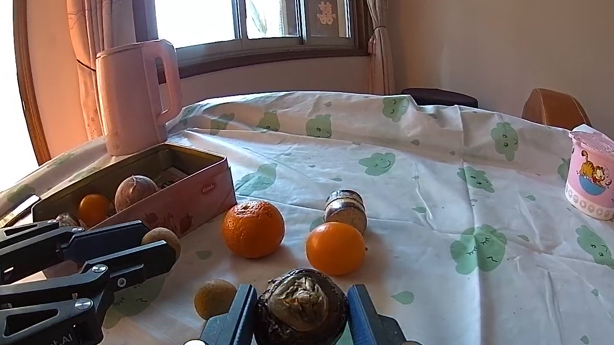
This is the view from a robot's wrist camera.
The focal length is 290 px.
[request] How much jaw opening does the mandarin at <252, 226> require?
a: 0.190 metres
b: 0.023 metres
c: 0.094 metres
d: 0.046 metres
[reply] d: 0.046 metres
[request] So how far is the wrinkled dark fruit at <302, 310> from the mandarin at <252, 226>?
a: 0.108 metres
b: 0.055 metres
[reply] a: 0.108 metres
